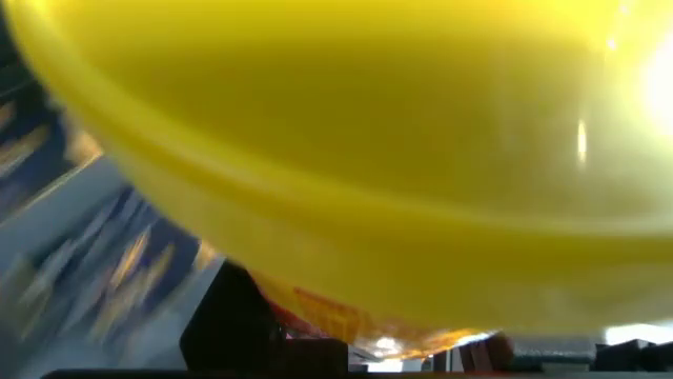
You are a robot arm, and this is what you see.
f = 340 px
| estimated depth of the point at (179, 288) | 29.0 centimeters |
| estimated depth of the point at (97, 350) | 25.5 centimeters |
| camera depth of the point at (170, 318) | 27.8 centimeters |
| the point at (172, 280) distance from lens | 28.1 centimeters |
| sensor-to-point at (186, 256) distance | 28.2 centimeters |
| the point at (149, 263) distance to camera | 25.1 centimeters |
